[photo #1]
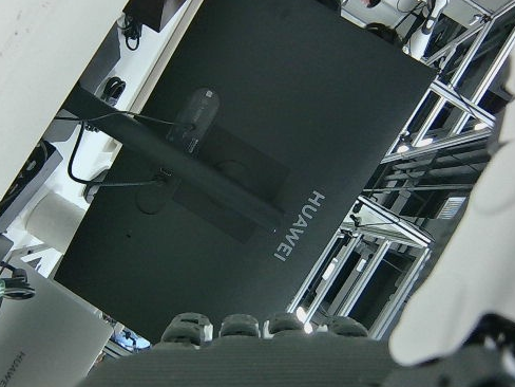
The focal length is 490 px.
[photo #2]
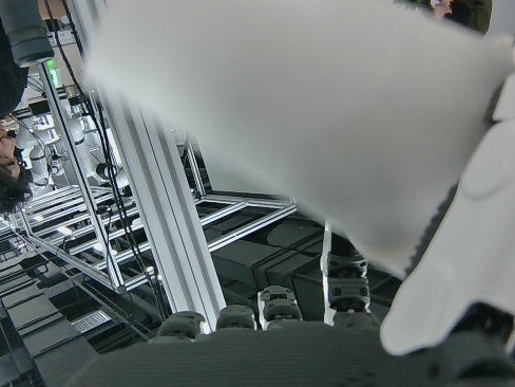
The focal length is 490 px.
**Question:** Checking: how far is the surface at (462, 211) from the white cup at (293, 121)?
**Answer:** 6.0 centimeters.

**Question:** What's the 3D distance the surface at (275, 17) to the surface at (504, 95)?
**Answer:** 10.0 centimeters.

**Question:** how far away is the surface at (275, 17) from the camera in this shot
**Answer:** 18.1 centimeters.

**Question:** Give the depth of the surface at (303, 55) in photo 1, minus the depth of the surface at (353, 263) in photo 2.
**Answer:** 42.4 centimeters.

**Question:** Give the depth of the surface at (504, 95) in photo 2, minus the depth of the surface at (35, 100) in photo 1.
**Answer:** -32.5 centimeters.

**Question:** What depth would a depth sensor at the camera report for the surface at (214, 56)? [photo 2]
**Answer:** 18.8 centimeters.

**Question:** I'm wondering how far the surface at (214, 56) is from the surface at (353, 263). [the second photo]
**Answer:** 11.4 centimeters.

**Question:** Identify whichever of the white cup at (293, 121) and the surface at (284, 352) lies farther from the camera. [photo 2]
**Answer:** The white cup at (293, 121).

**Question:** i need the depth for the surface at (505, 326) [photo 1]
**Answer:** 10.1 centimeters.

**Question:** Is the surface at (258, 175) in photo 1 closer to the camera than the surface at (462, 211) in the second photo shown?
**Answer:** No.

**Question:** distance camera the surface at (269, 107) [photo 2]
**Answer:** 16.4 centimeters.

